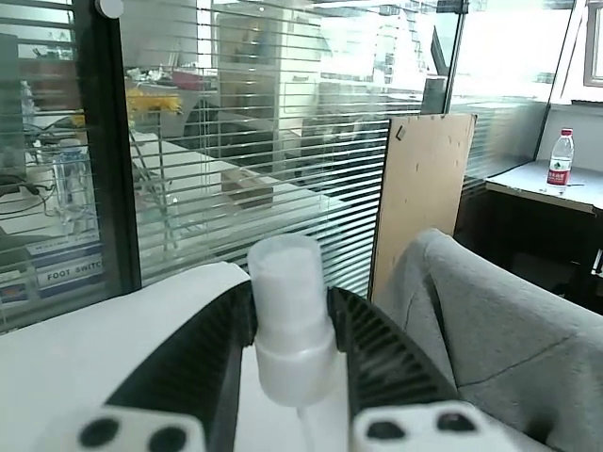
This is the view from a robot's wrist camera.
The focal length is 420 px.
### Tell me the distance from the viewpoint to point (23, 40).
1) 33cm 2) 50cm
2) 50cm

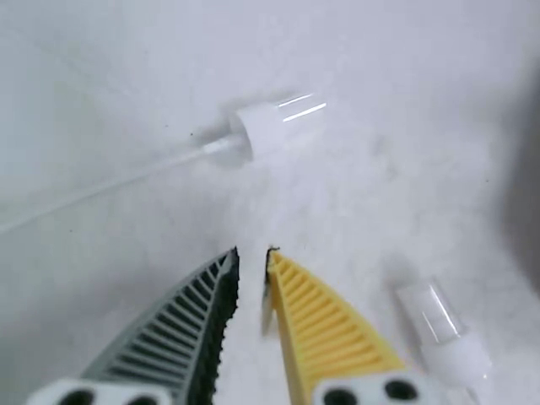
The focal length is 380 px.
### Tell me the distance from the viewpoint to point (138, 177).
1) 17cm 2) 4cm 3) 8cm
1) 17cm

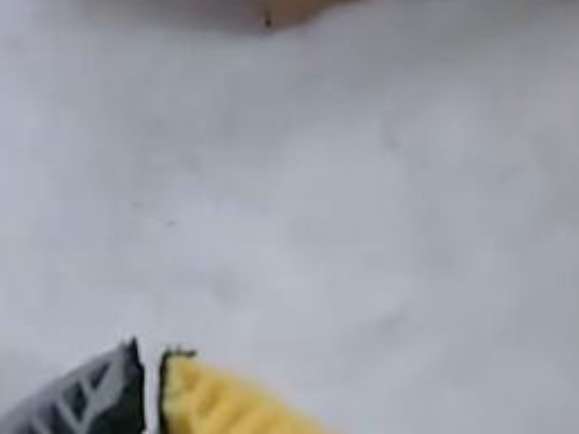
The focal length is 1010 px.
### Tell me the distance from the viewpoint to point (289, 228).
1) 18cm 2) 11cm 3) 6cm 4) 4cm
1) 18cm

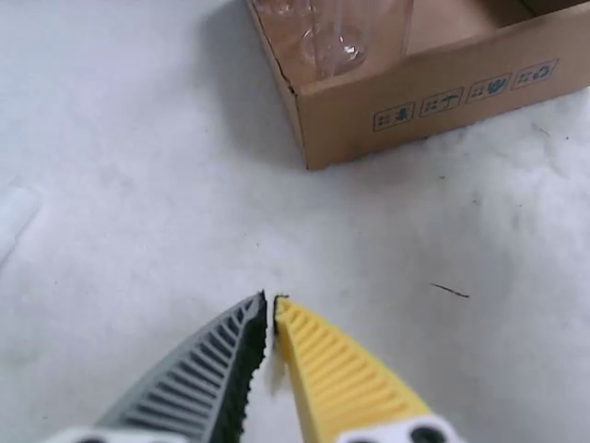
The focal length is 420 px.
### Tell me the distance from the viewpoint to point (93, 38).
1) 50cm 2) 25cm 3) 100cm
2) 25cm

